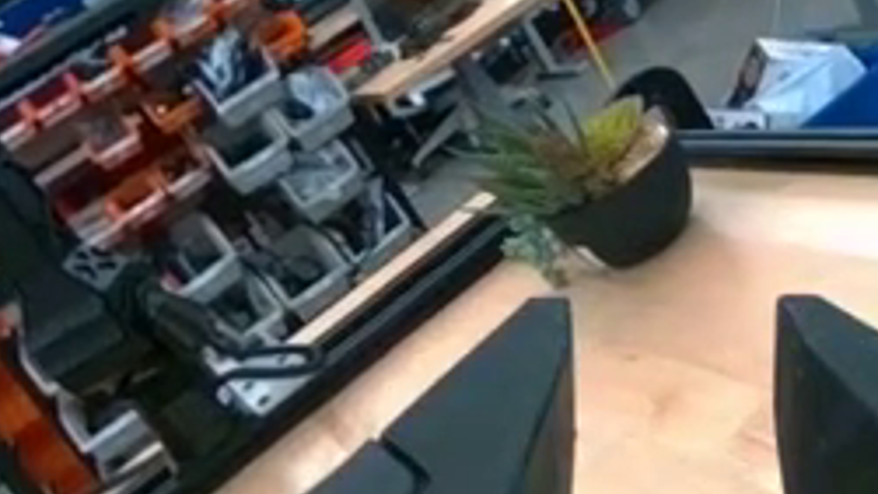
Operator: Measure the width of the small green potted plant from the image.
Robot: Around 11.6 cm across.
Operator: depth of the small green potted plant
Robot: It's 67.5 cm away.
